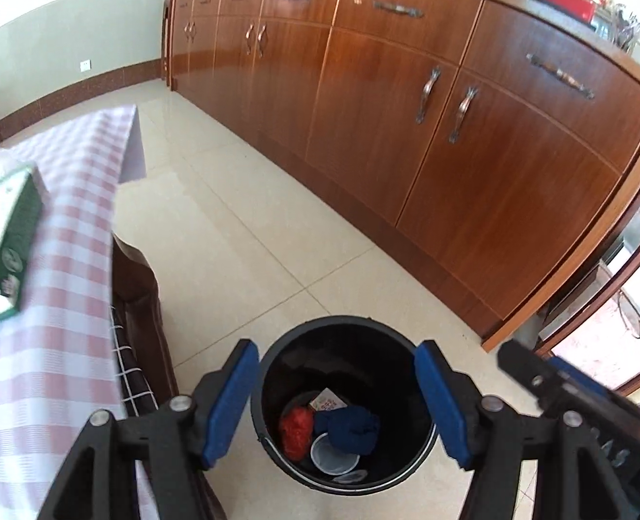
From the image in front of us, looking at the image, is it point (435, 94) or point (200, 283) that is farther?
point (200, 283)

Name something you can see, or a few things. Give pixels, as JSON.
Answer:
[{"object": "black bin", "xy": [265, 404]}]

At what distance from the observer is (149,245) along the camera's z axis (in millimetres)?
749

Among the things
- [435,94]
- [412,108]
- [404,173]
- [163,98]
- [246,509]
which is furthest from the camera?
[163,98]

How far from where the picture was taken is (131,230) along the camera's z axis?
77.4 cm

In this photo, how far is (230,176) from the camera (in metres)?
1.015

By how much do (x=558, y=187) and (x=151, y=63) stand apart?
275.3 centimetres

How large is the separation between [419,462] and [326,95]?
860 millimetres

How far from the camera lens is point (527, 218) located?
0.488 metres

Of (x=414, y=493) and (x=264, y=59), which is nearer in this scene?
(x=414, y=493)

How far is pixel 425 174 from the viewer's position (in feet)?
2.099

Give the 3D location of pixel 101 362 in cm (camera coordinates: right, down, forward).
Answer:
(-13.1, 5.9, 13.3)

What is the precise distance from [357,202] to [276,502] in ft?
2.576

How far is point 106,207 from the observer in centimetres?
22.0

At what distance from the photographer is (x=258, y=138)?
3.647 ft

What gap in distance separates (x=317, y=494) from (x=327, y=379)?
0.231 meters

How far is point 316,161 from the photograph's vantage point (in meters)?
0.913

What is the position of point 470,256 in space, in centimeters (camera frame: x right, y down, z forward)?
(35.4, -1.0, 63.7)
